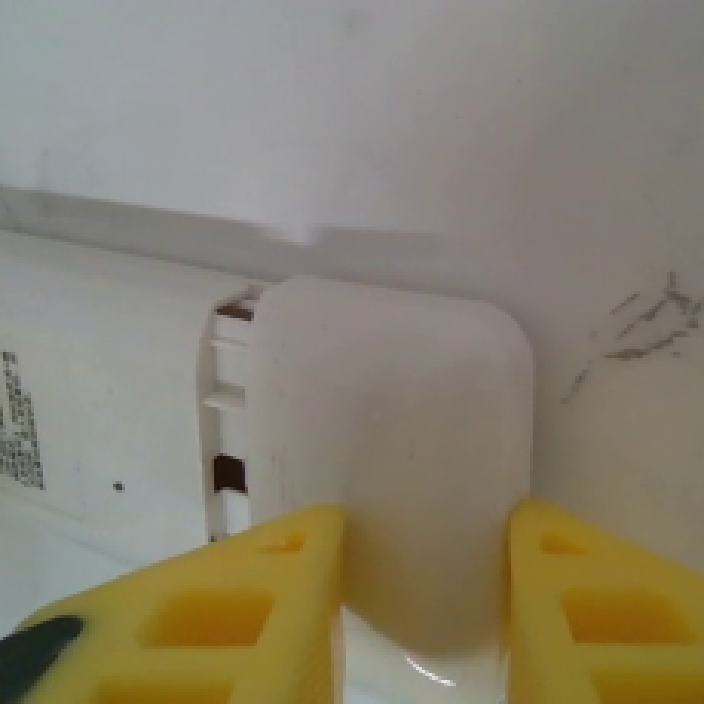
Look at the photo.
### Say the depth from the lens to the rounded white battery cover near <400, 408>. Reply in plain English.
90 millimetres, roughly.

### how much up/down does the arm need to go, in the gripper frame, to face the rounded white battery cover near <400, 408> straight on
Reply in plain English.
About 18 millimetres up.

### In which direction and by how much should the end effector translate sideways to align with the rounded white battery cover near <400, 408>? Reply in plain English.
About 3 millimetres left.

